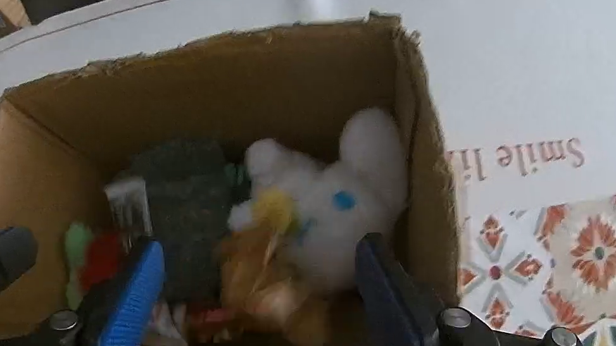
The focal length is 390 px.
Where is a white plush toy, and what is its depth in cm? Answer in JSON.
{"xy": [355, 197], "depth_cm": 19.1}
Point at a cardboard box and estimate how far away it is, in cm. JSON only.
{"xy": [63, 135], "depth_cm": 24.8}
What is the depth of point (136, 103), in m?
0.208
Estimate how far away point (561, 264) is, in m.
0.204
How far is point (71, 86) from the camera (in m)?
0.196
